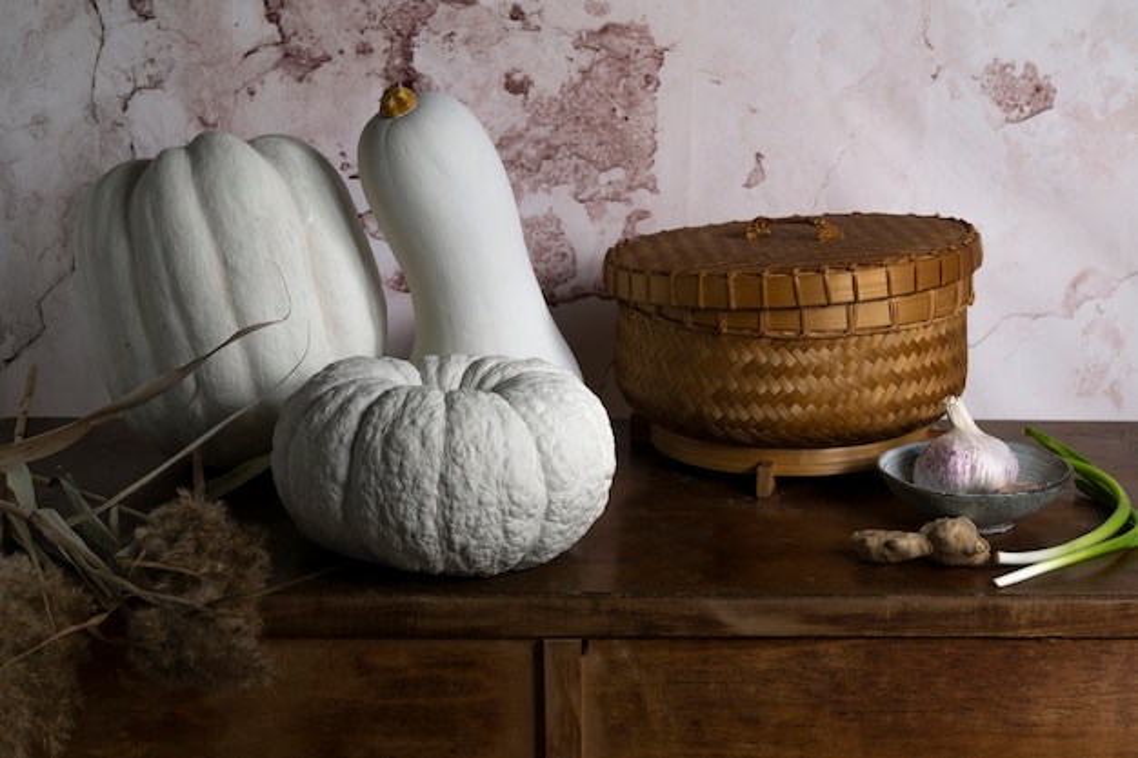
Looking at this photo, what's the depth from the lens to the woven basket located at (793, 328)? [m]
Roughly 1.361 m from the viewpoint.
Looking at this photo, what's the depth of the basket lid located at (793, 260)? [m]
Roughly 1.387 m from the viewpoint.
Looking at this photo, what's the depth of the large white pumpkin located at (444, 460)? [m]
Roughly 1.223 m from the viewpoint.
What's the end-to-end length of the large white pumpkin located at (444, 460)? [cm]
Maybe 19.9 cm.
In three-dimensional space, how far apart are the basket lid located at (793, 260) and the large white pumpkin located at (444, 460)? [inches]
11.8 in
